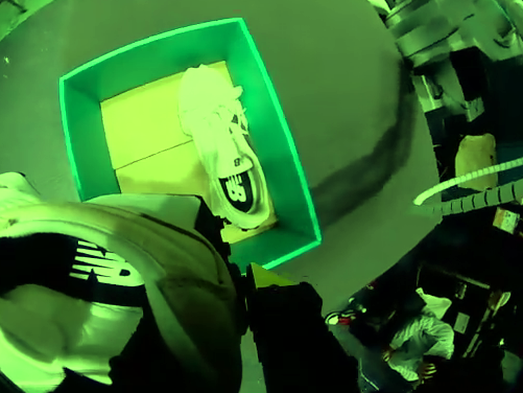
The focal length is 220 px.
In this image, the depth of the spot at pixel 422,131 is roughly 57.3cm.
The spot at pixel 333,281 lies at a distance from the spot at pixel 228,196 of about 35.0cm.
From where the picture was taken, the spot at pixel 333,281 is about 50.6cm away.
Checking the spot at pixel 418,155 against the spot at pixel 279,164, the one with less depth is the spot at pixel 279,164.
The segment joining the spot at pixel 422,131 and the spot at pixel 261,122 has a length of 59.8cm.
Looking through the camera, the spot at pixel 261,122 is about 34.1cm away.
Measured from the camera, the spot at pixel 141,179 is 35.9cm away.
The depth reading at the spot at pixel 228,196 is 36.1cm.
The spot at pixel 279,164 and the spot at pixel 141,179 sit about 24.7cm from each other.
